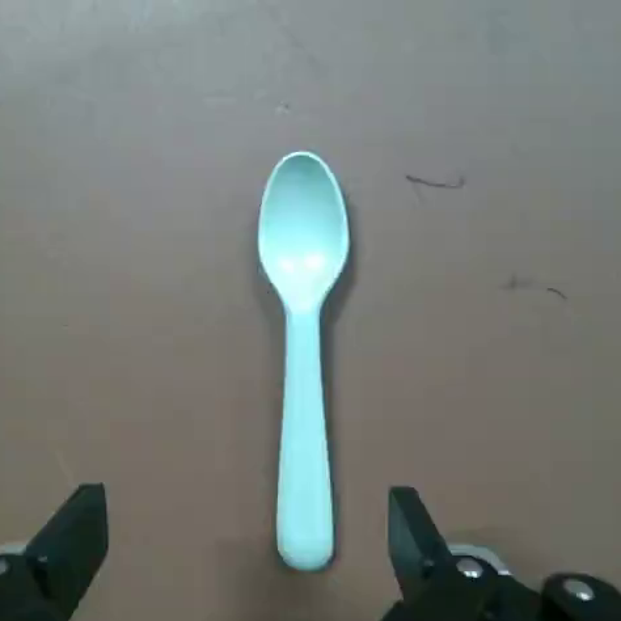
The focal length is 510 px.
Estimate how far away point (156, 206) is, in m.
0.197
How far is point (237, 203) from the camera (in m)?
0.192
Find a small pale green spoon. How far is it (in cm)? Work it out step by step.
Location: (303, 355)
Opposite edges: (303, 152), (303, 570)
Size in the image = 570 - 152 = 418 px
Real size ≈ 15.3 cm
Depth = focal length * real size / size in the image = 510 * 15.3 / 418 = 18.7 cm
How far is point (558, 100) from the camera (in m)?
0.172
